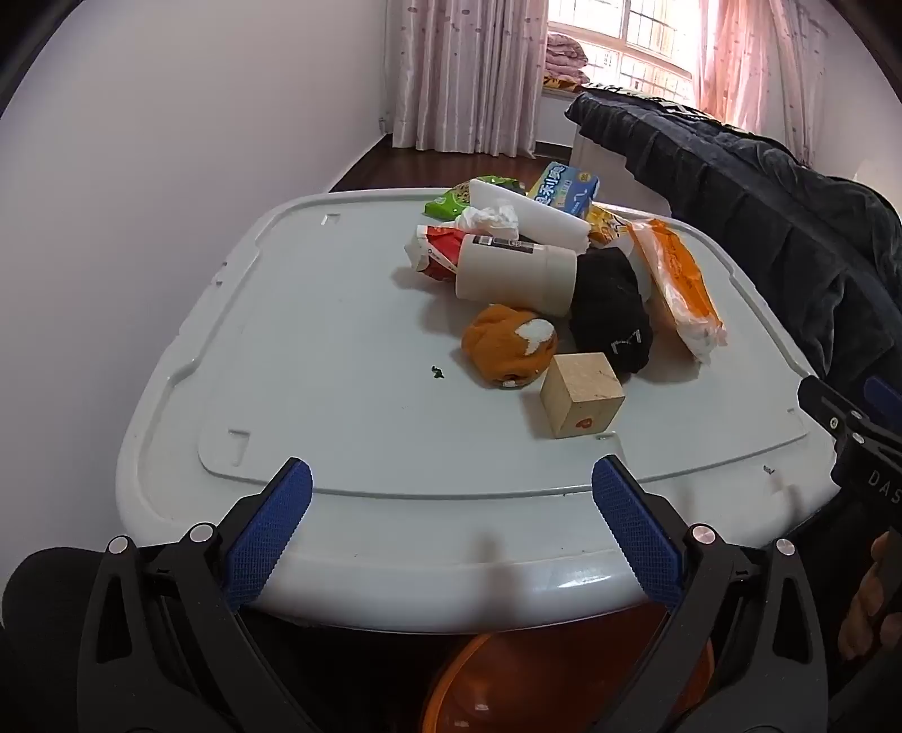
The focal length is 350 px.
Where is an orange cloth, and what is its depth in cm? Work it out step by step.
Position in the image: (508, 344)
Opposite edges: (489, 383), (525, 310)
Size in the image = √((525 - 489)² + (383 - 310)²) = 81 px
True size ≈ 5.1 cm
Depth = focal length · true size / size in the image = 350 · 5.1 / 81 = 22.0 cm
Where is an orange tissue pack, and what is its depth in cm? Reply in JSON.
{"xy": [679, 285], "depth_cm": 20.3}
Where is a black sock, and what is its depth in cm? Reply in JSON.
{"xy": [611, 307], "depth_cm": 20.1}
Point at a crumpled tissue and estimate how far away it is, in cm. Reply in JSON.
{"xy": [489, 218], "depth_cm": 24.7}
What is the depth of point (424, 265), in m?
0.266
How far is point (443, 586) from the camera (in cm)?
13.3
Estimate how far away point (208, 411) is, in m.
0.187
